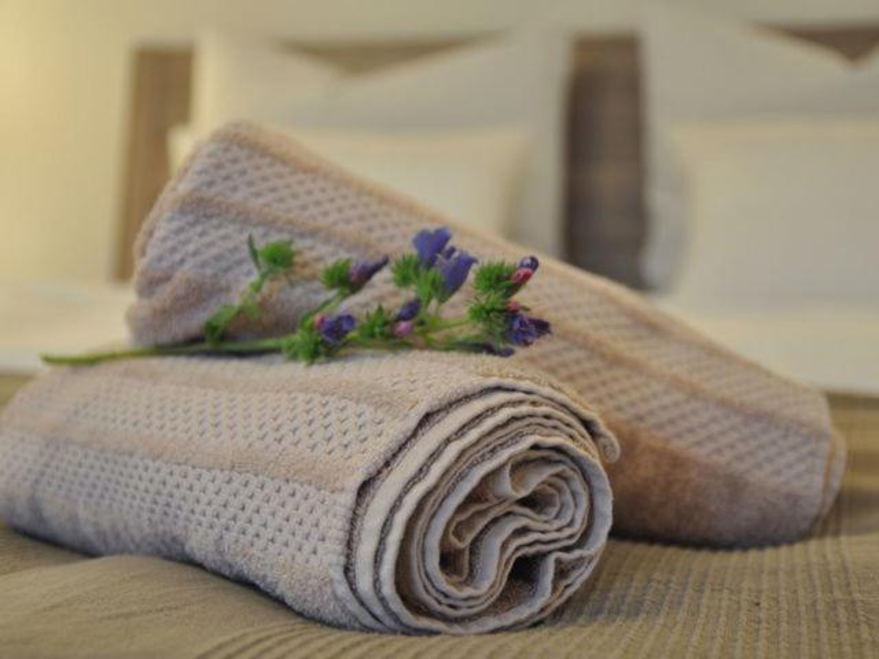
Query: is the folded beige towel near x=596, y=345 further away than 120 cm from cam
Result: No
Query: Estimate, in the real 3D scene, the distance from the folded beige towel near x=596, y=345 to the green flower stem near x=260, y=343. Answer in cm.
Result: 16.7 cm
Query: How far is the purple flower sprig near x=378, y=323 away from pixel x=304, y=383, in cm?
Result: 4.8 cm
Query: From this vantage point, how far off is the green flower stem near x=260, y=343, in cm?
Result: 89.8 cm
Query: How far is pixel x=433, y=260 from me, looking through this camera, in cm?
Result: 86.0 cm
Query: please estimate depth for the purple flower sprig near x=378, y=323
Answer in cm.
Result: 85.7 cm
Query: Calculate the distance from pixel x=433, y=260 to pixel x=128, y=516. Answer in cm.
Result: 18.6 cm
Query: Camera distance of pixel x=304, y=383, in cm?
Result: 83.4 cm
